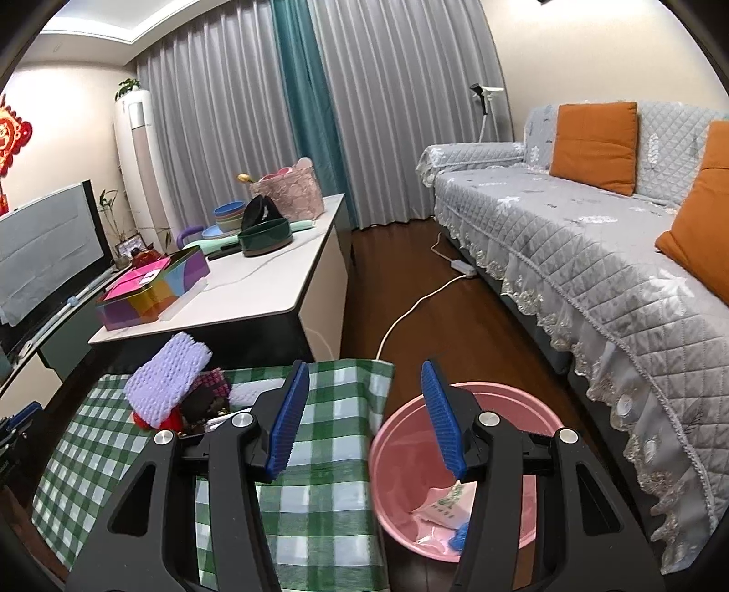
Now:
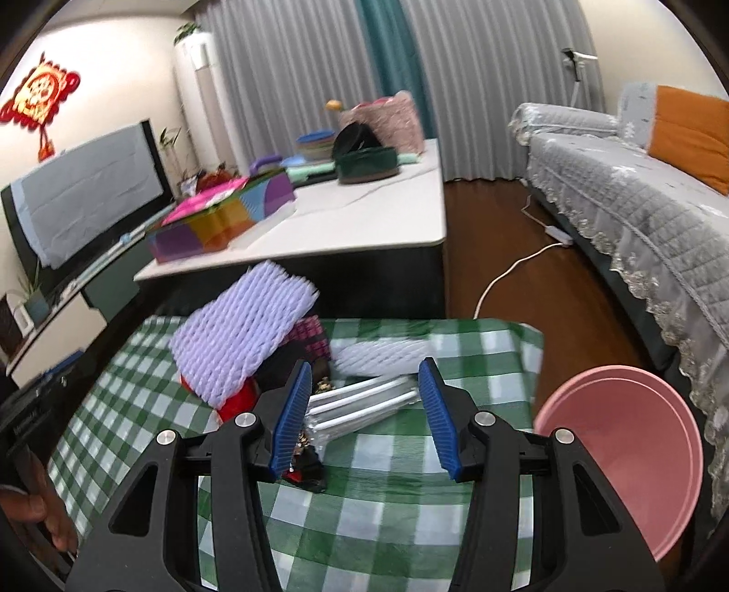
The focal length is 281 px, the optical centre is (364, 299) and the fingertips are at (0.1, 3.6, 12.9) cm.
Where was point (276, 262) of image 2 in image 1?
[188, 332]
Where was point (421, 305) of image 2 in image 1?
[294, 355]
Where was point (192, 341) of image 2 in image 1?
[138, 387]
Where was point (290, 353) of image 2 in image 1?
[204, 394]
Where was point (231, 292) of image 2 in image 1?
[160, 354]
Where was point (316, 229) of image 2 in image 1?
[220, 301]
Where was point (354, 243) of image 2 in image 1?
[243, 314]
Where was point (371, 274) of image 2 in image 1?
[260, 333]
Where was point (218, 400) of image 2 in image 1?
[156, 423]
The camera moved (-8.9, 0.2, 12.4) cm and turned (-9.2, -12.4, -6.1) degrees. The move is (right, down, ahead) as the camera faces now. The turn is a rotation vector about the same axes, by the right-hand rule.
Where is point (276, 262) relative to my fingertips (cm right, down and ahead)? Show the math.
Same point in image 1: (188, 332)
Lens distortion: too large to triangulate
Depth: about 32.0 cm
Right of the camera: about -10.4 cm
Down from the camera: about -4.4 cm
Offset = (right, down, depth) - fingertips = (-10.4, -4.4, 32.0) - (0.1, 3.6, 12.9) = (-10.5, -8.0, 19.1) cm
Is that point where the fingertips would close? no
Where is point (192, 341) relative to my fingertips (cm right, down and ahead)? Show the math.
Same point in image 1: (138, 387)
Lens distortion: too large to triangulate
Depth: about 21.2 cm
Right of the camera: about -15.1 cm
Down from the camera: about 3.7 cm
Offset = (right, down, depth) - fingertips = (-15.1, 3.7, 21.2) - (0.1, 3.6, 12.9) = (-15.2, 0.1, 8.3) cm
Is that point where the fingertips would close? no
